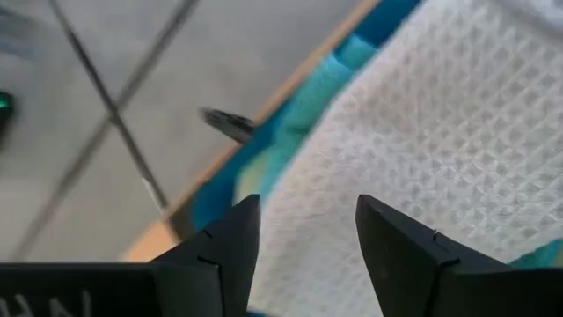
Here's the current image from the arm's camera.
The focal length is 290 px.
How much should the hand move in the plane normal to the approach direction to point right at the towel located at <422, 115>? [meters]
Right by 0.058 m / up by 0.029 m
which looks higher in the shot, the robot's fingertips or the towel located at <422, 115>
The towel located at <422, 115>
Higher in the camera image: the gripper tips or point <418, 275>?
The gripper tips
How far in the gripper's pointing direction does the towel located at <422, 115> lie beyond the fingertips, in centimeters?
4.2 cm
